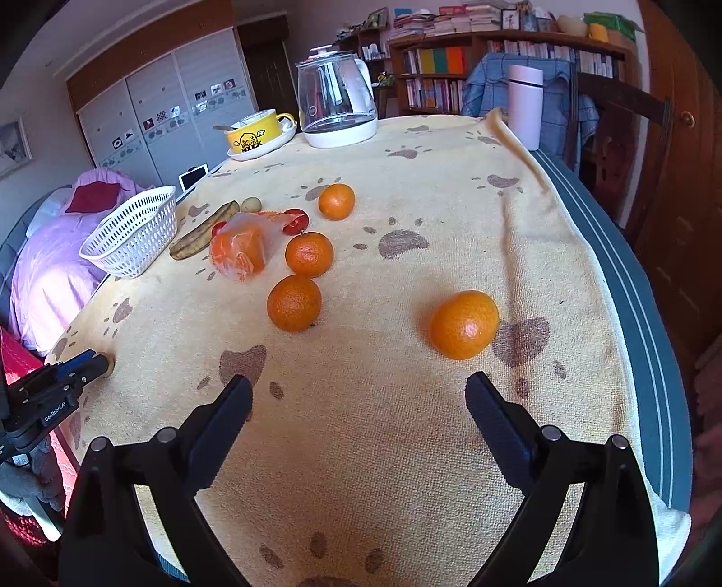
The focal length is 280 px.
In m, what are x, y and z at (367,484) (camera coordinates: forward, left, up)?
(0.116, -0.004, -0.093)

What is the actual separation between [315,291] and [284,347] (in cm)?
4.5

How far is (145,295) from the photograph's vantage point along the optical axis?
269mm

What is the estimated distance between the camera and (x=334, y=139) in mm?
454

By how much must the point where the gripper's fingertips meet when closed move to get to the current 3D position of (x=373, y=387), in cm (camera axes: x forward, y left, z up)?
(2.6, -0.8, -1.5)

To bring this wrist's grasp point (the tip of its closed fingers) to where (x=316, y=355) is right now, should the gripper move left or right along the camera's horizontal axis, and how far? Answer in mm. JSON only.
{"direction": "left", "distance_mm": 28}

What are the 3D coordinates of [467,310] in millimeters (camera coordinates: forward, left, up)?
(144, -60, -7)

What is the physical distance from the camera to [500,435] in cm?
7.5

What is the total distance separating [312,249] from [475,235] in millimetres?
147

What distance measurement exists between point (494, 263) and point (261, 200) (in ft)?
1.032

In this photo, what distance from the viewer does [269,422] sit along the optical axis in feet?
0.486

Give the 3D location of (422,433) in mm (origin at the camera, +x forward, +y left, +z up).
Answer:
(131, -33, -71)

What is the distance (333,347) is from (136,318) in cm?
24.6

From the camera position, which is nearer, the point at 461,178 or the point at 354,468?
the point at 354,468

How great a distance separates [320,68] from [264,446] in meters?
0.545

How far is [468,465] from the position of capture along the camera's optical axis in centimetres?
11.3

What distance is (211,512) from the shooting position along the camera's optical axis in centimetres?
10.8

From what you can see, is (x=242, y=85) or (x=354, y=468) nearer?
(x=354, y=468)

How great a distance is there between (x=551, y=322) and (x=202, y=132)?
3.976 meters

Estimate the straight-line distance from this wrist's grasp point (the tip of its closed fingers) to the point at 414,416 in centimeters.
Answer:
4.1

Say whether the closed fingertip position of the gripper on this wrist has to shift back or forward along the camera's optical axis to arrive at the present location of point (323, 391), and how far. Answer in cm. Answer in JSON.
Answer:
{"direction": "forward", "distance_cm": 3.0}

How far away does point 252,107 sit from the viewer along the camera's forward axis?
2.808 meters

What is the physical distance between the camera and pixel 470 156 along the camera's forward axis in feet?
1.148

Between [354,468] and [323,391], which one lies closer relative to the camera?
[354,468]

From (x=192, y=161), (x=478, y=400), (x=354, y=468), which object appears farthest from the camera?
(x=192, y=161)

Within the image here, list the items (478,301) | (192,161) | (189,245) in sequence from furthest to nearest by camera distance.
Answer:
(192,161) → (189,245) → (478,301)

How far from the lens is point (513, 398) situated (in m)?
0.134
